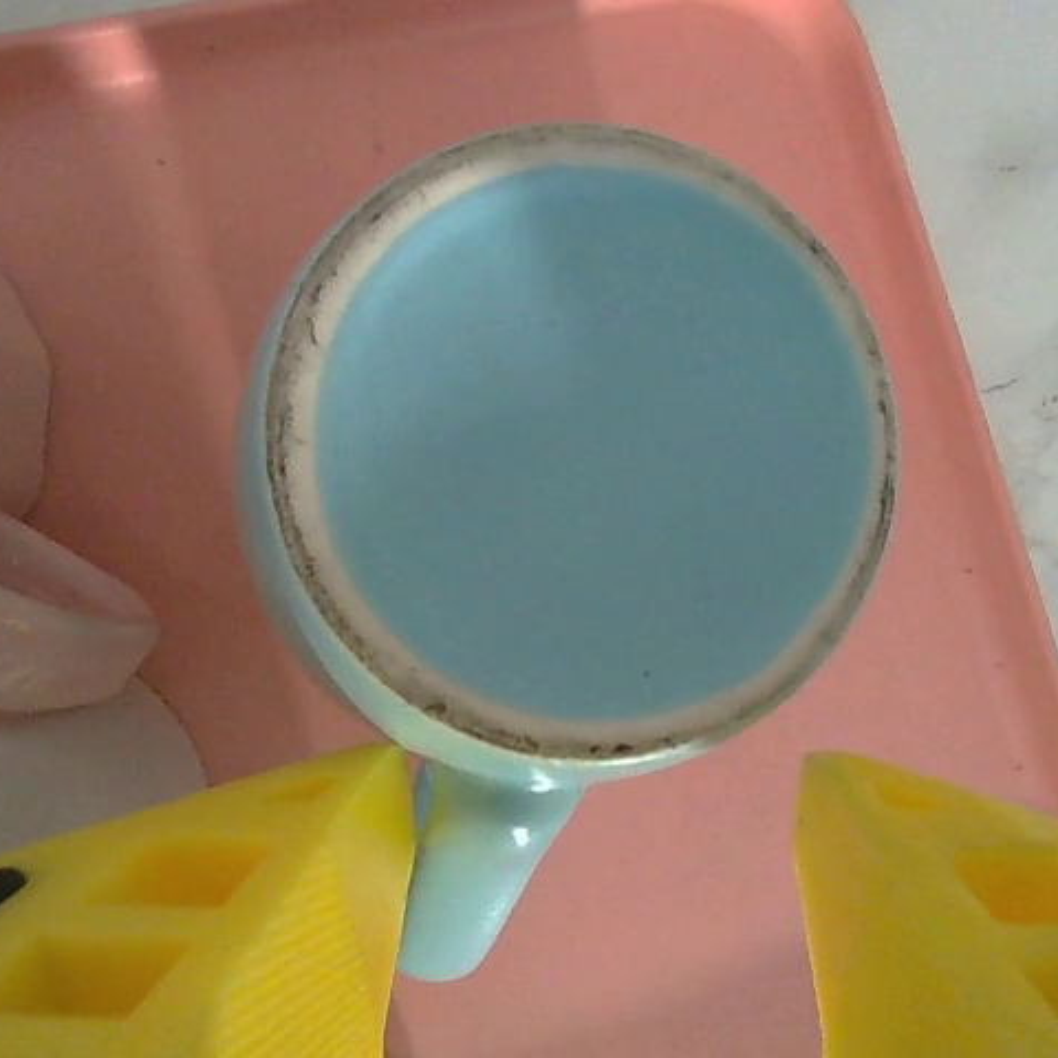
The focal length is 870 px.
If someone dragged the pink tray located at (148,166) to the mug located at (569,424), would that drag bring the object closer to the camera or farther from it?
closer
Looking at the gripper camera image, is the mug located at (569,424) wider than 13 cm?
no
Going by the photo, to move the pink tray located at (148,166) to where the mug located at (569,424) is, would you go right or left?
right
